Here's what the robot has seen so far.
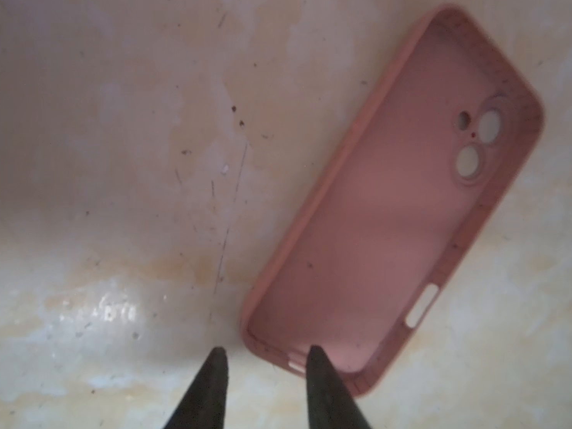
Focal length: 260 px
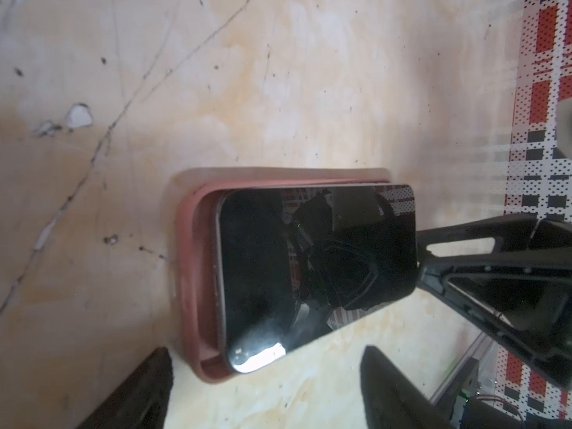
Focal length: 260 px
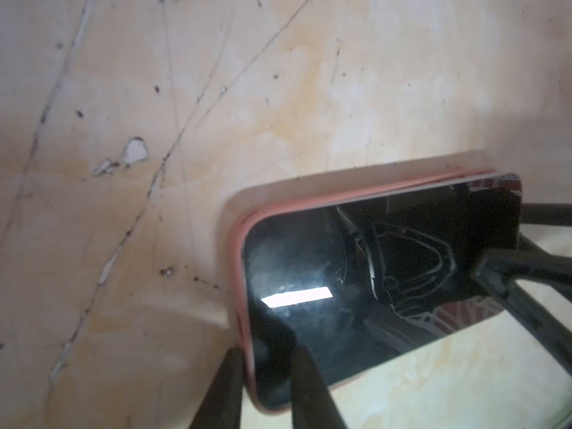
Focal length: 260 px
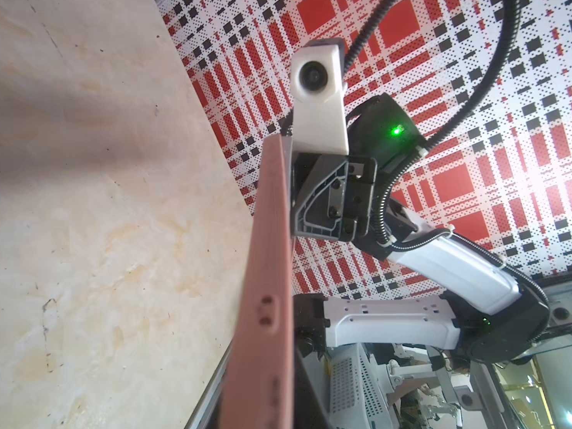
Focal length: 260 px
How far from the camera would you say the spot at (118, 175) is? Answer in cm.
about 33.7 cm
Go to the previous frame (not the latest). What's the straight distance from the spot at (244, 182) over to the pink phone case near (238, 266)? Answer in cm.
about 2.7 cm
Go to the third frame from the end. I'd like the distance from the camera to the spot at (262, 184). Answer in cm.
about 11.9 cm
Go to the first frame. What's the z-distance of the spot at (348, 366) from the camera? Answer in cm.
about 12.6 cm
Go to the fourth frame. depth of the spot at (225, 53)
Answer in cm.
about 66.6 cm
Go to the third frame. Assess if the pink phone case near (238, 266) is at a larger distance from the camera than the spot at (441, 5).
nope
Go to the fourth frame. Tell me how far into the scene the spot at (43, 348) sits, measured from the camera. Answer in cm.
about 20.6 cm
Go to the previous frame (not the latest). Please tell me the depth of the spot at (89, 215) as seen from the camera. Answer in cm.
about 6.8 cm
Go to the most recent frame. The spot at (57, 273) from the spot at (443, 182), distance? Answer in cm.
about 73.4 cm
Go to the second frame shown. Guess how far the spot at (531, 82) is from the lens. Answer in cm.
about 51.1 cm
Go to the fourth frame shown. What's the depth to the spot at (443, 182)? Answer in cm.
about 65.1 cm
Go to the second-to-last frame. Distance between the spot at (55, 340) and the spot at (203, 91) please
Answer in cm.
about 8.0 cm
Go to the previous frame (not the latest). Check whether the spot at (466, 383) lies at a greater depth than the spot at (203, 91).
yep
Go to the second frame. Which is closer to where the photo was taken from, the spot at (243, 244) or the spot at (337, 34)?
the spot at (243, 244)
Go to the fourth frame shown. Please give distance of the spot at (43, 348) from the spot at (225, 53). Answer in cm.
about 68.1 cm
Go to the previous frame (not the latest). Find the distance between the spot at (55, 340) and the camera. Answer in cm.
about 6.8 cm
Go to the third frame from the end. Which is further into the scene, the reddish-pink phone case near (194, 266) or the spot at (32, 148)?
the reddish-pink phone case near (194, 266)
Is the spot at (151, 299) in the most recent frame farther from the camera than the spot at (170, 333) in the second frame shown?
yep
